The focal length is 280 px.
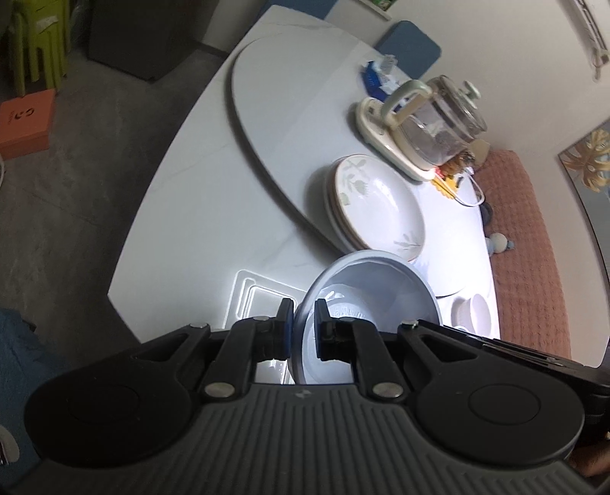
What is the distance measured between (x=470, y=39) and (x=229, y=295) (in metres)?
2.052

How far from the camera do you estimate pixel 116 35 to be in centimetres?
99.0

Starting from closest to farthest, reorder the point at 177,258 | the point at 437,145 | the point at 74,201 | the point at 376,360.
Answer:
1. the point at 376,360
2. the point at 177,258
3. the point at 437,145
4. the point at 74,201

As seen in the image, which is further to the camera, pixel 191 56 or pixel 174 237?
pixel 191 56

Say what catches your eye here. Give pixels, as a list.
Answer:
- small white bowl (475, 312)

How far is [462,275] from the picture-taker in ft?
1.921

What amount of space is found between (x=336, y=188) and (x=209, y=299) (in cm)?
22.0

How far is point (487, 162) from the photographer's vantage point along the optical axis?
74.69 inches

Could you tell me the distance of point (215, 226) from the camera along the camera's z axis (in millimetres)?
357

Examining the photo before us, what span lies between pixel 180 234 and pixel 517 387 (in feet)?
1.148

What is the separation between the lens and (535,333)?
119.4 centimetres

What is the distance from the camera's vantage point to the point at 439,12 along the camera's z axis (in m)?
1.205

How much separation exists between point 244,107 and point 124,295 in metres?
0.350

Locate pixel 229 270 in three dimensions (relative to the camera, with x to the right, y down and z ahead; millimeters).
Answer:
(-93, 38, 344)

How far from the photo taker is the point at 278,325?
0.374 feet

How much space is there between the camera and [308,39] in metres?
0.731

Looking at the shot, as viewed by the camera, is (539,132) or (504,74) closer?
(504,74)

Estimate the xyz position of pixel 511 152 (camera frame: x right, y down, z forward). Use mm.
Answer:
(1697, -711, 1829)
